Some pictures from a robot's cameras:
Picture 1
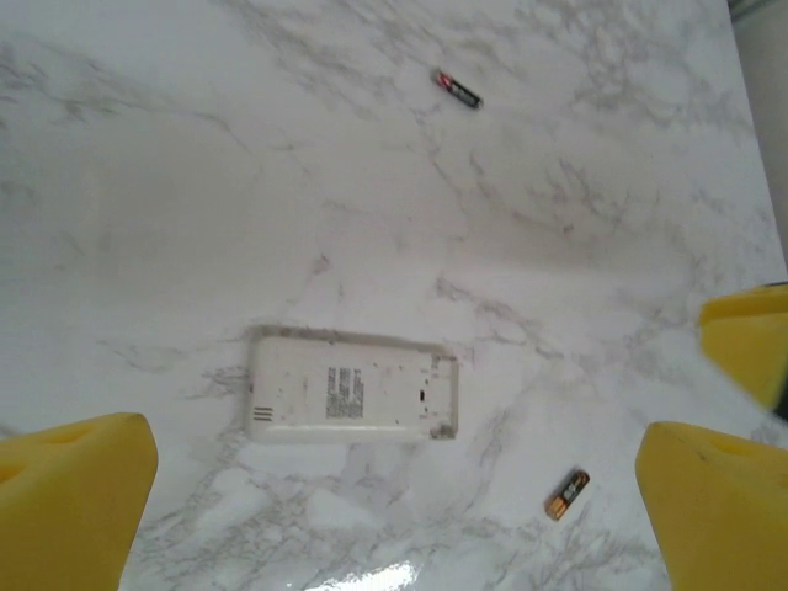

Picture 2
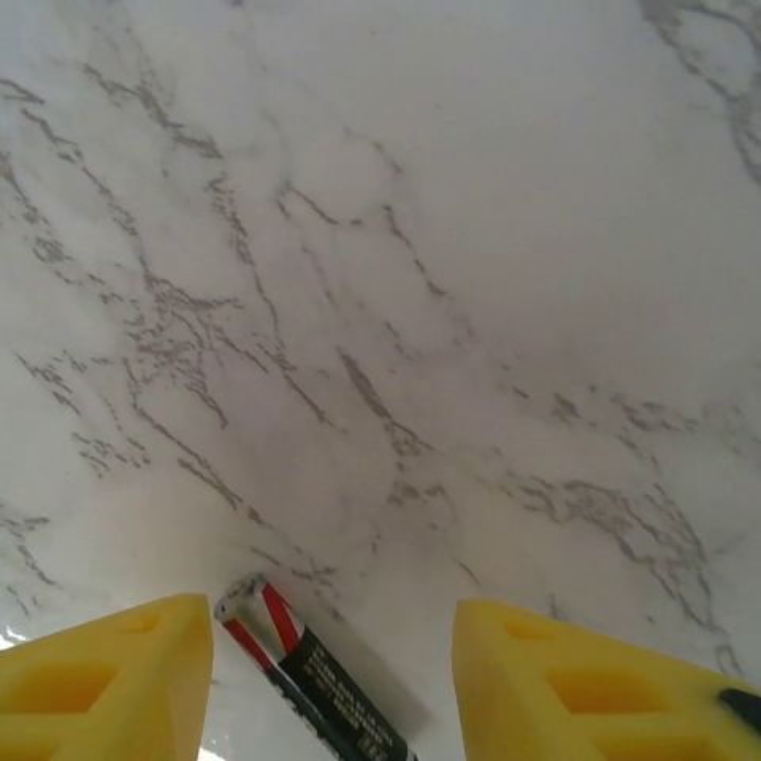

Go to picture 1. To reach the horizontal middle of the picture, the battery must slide left.
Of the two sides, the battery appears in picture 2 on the left.
